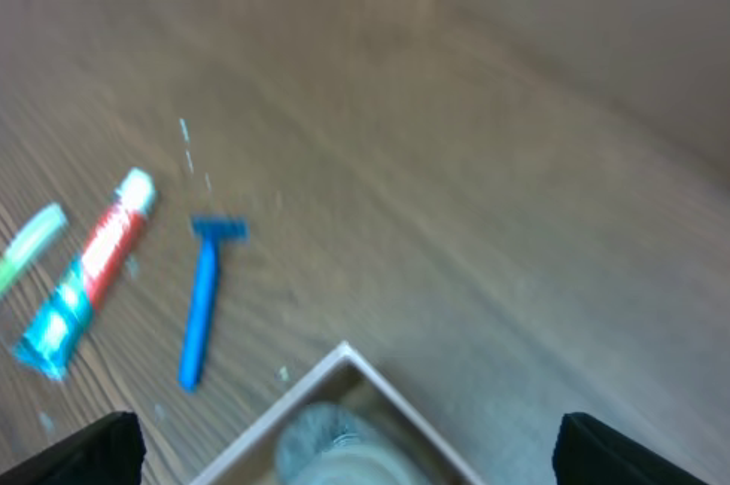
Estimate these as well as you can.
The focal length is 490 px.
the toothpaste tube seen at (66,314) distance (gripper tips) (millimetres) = 289
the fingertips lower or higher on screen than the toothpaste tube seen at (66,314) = lower
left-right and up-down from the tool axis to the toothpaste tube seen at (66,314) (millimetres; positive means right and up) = [-184, -91]
